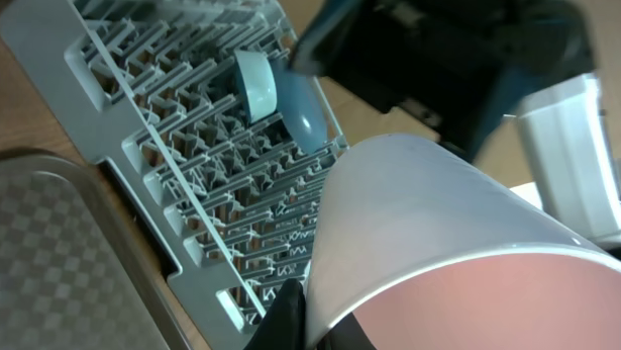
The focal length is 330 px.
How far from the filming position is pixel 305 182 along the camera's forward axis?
62.5 cm

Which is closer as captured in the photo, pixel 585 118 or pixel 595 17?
pixel 585 118

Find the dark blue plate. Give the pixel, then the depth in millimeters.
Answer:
[308, 110], 600 millimeters

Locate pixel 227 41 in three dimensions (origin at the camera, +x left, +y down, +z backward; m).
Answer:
(0.141, -0.225, -0.557)

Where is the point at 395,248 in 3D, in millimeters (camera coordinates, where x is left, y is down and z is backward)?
(-16, 14, -61)

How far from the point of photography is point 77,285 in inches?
11.93

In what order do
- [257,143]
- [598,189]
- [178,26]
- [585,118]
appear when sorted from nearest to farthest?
[585,118] < [598,189] < [178,26] < [257,143]

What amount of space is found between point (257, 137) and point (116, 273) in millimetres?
343

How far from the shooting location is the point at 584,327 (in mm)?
85

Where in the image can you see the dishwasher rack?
(175, 148)

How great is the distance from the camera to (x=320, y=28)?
0.152 metres

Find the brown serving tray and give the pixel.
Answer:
(43, 260)

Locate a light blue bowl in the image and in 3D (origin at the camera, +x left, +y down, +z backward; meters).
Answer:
(257, 82), at (0.080, -0.141, -0.501)

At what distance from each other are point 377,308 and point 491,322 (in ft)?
0.117

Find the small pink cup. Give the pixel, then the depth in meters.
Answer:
[438, 229], 0.061 meters

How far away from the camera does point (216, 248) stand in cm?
34.8

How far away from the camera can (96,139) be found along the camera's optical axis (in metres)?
0.333

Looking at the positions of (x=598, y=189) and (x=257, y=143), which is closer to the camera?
(x=598, y=189)

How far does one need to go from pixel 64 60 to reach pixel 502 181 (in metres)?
0.933

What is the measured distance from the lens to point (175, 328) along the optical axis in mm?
366

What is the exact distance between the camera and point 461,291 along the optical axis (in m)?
0.108

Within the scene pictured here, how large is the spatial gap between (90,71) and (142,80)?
0.052 metres
